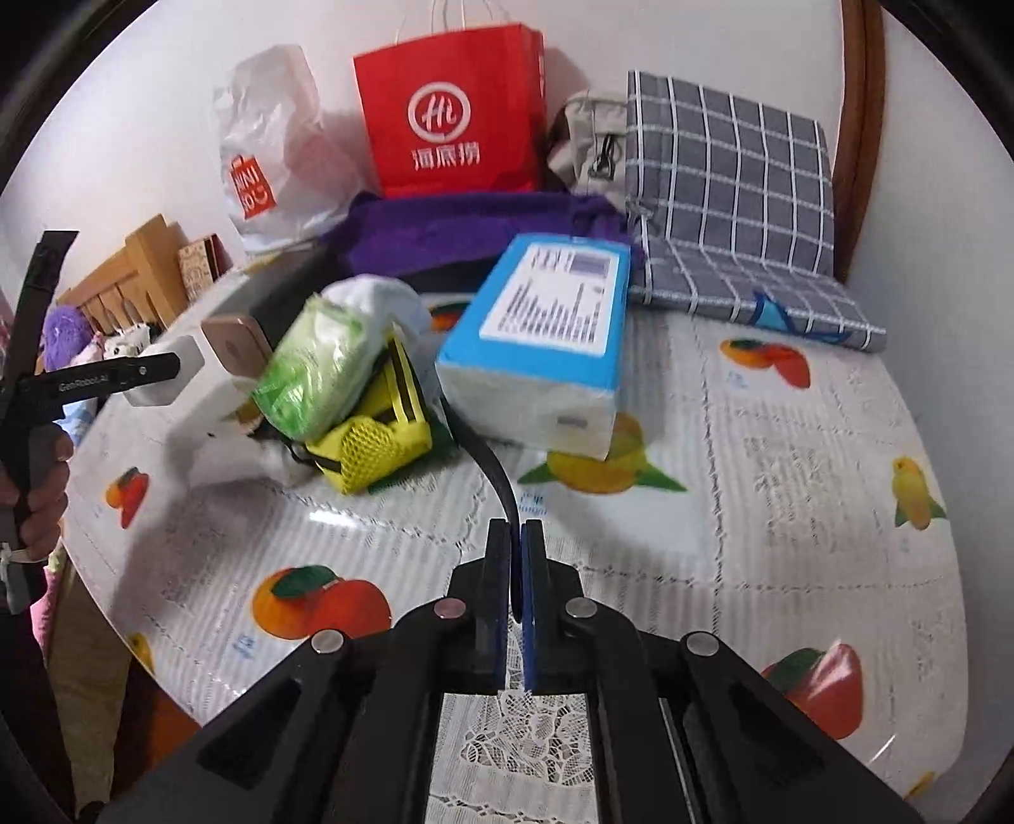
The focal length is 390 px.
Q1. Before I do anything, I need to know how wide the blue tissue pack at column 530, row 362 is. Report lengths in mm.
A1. Side to side, the width of the blue tissue pack at column 530, row 362 is about 87 millimetres.

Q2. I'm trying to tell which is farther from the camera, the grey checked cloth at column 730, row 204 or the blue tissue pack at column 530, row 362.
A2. Between the grey checked cloth at column 730, row 204 and the blue tissue pack at column 530, row 362, the more distant from the lens is the grey checked cloth.

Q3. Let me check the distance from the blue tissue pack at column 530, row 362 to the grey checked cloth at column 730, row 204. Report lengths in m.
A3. The 3D distance between the blue tissue pack at column 530, row 362 and the grey checked cloth at column 730, row 204 comes to 0.349 metres.

